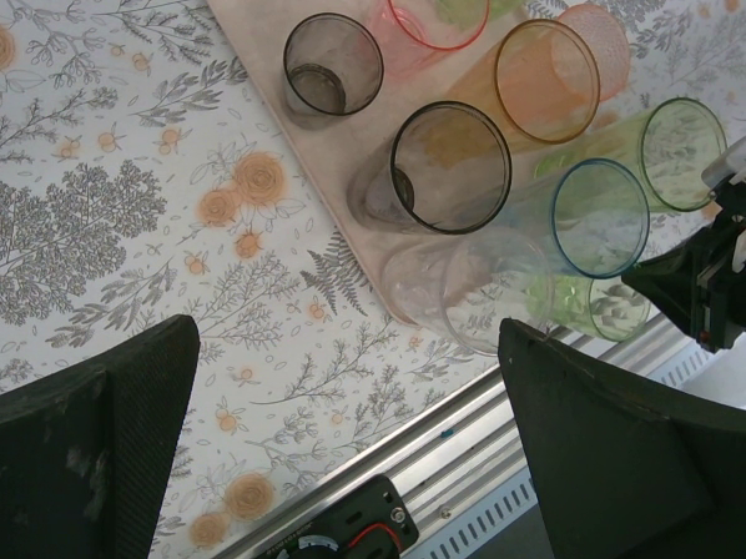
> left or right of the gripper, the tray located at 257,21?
left
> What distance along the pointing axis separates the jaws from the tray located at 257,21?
336 millimetres
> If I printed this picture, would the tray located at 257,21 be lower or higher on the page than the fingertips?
higher
